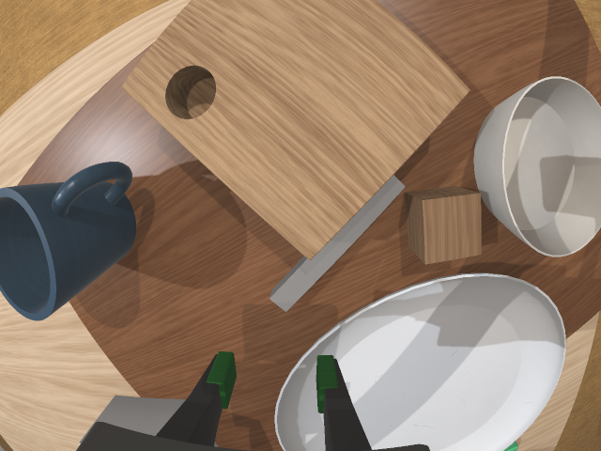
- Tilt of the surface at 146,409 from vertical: 0°
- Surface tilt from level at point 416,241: 90°
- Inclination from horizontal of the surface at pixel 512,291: 35°
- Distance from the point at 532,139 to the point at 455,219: 9 cm
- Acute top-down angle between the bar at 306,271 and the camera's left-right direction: 49°
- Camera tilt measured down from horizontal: 77°
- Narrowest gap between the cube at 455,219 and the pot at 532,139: 1 cm
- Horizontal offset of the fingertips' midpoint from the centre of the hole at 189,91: 12 cm
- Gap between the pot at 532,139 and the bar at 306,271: 5 cm
